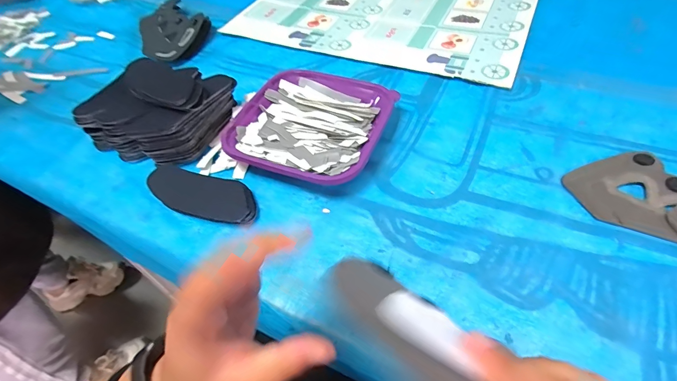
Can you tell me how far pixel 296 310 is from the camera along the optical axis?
0.339 metres

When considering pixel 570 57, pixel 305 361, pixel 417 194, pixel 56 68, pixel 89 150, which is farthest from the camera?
pixel 56 68

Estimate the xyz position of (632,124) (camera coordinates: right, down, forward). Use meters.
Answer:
(0.385, -0.087, 0.465)

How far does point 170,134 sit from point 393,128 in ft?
0.948

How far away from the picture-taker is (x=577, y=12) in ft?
2.147

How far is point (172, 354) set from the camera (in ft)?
0.606

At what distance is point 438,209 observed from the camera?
0.397 metres

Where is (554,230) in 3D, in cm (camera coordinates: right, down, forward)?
(22.4, 4.1, 36.8)

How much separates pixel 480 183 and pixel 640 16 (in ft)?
1.714

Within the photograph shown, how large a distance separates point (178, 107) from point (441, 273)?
1.197ft

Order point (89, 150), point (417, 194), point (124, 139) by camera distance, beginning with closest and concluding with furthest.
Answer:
1. point (417, 194)
2. point (124, 139)
3. point (89, 150)

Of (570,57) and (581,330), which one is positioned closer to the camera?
(581,330)

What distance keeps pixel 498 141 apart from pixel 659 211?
0.586 feet

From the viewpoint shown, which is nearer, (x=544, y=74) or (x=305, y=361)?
(x=305, y=361)

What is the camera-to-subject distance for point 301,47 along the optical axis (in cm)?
65.2

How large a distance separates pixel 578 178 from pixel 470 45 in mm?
316

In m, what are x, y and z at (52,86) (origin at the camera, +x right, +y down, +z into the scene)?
(-0.517, -0.187, 0.642)

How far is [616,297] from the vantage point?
1.047 feet

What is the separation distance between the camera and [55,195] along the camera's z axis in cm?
45.6

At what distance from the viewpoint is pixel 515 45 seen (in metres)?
0.597

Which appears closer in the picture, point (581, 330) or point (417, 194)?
point (581, 330)

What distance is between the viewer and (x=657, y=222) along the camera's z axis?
0.365 m

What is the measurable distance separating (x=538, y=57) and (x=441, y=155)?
0.278 meters
